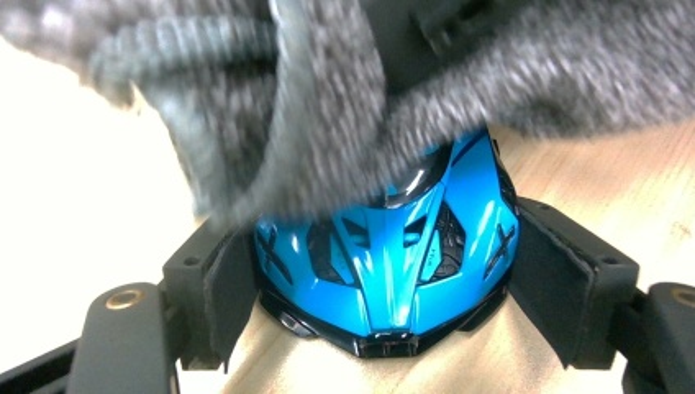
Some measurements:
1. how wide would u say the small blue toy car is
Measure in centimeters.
3.3 cm.
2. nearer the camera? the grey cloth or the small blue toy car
The grey cloth.
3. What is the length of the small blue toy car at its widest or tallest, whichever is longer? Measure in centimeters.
6.2 cm.
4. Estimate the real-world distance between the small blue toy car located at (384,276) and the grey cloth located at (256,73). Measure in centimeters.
4.7 cm.
